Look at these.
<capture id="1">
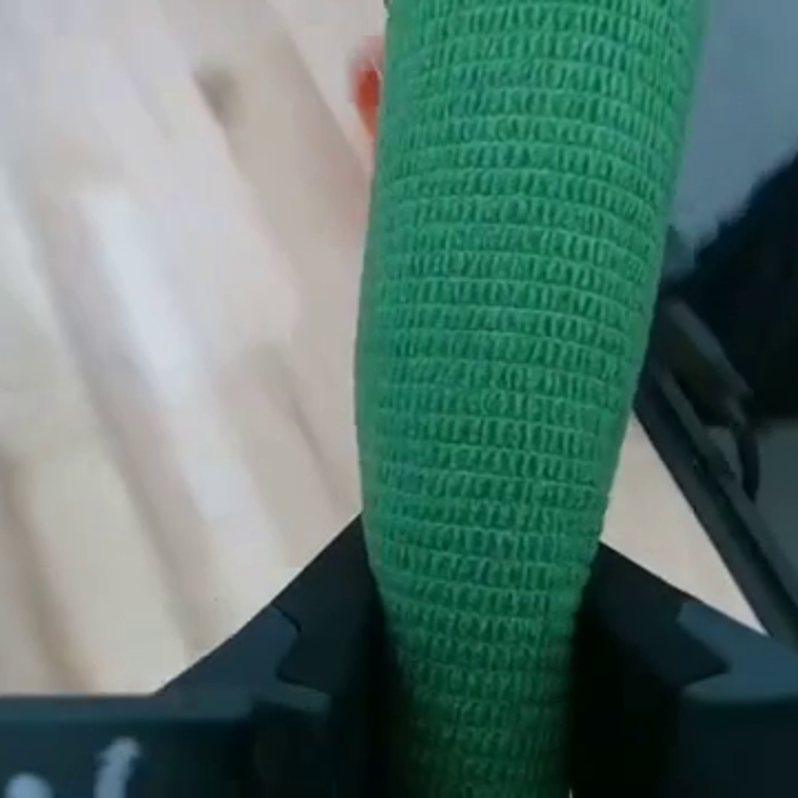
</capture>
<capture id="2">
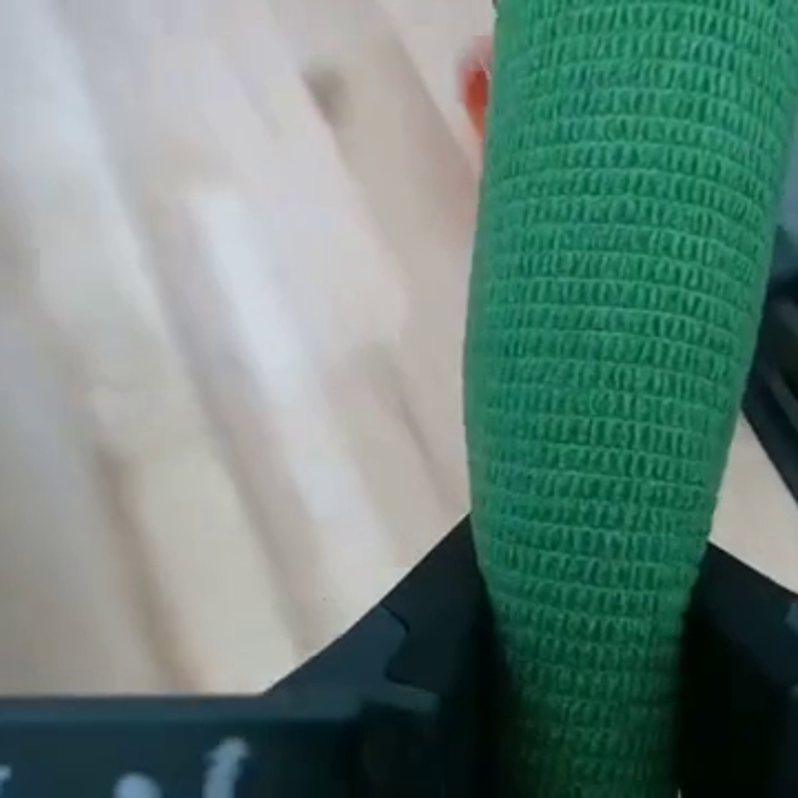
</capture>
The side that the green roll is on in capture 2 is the right.
